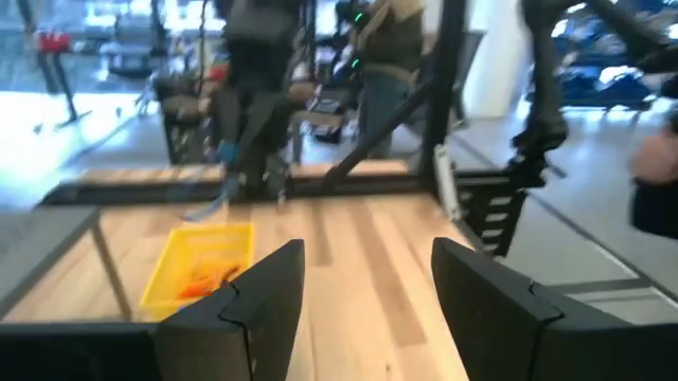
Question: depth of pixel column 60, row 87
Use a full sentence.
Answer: The distance from the camera to pixel column 60, row 87 comes out to 4.0 metres.

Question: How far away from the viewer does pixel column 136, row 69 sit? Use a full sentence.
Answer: From the lens, pixel column 136, row 69 is about 3.9 metres away.

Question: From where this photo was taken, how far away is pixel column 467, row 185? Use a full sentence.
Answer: Seen from the camera, pixel column 467, row 185 lies at a depth of 0.7 metres.

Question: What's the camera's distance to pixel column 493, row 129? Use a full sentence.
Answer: The range from the camera to pixel column 493, row 129 is 4.1 metres.

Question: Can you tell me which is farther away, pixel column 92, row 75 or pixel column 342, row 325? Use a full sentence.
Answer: Comparing pixel column 342, row 325 and pixel column 92, row 75, the more distant object is pixel column 92, row 75.

